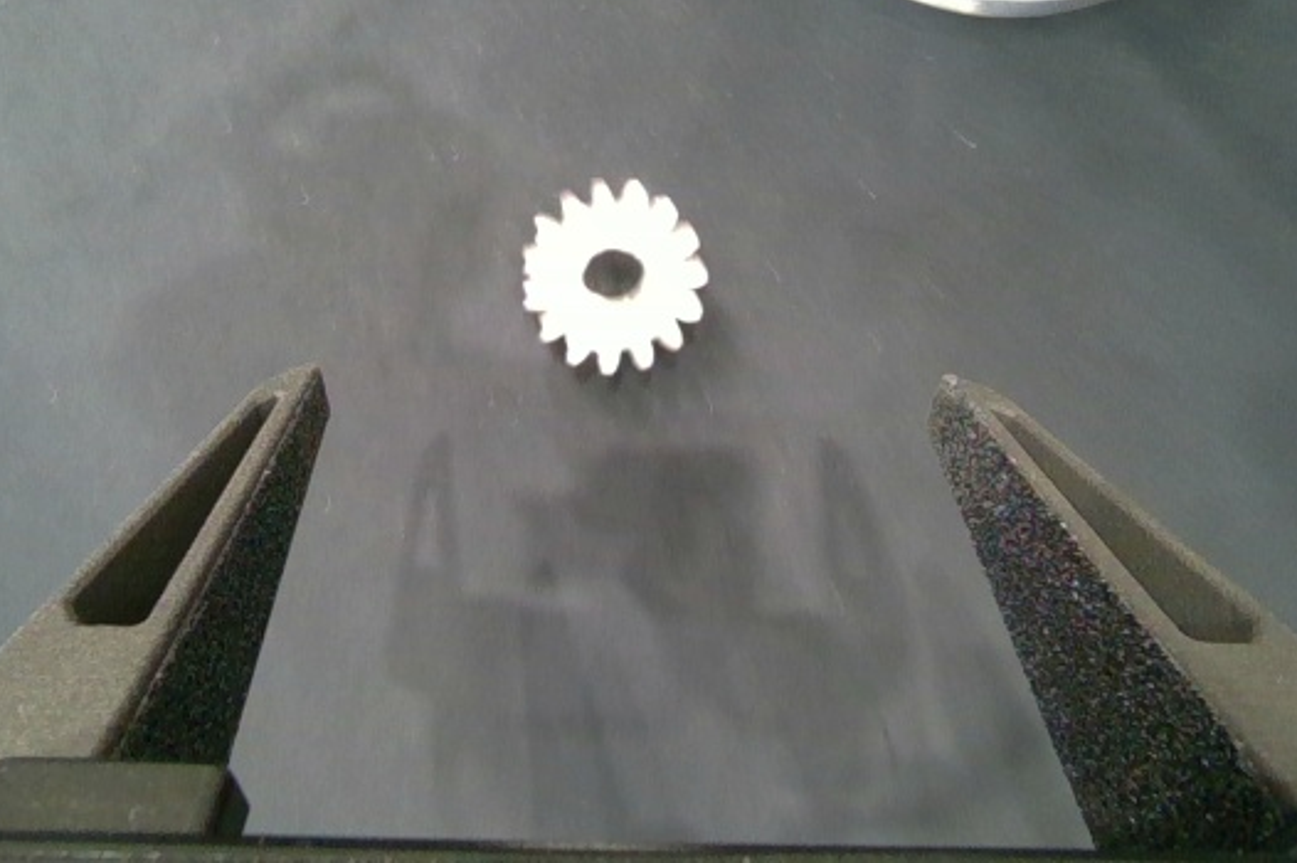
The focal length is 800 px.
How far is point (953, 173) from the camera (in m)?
0.22
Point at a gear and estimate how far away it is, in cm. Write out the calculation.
Pixel: (615, 269)
Endpoints: (526, 277), (706, 277)
Size in pixels = 706 − 526 = 180 px
Physical size ≈ 4.3 cm
Depth = focal length × physical size ÷ size in pixels = 800 × 4.3 ÷ 180 = 19.1 cm
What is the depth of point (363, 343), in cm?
21.6
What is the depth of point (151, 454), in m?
0.21
